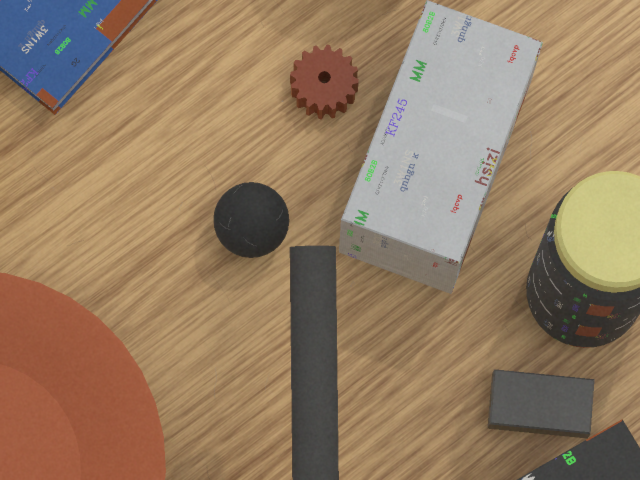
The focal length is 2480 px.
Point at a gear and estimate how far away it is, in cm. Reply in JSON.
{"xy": [319, 72], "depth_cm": 132.2}
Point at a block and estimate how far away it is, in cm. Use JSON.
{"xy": [541, 403], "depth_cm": 128.3}
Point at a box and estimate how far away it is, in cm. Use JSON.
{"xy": [438, 146], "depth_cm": 125.6}
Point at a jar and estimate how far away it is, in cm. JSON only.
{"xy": [589, 263], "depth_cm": 117.1}
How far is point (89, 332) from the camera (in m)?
1.288
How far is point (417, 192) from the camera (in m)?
1.250
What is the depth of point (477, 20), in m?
1.272
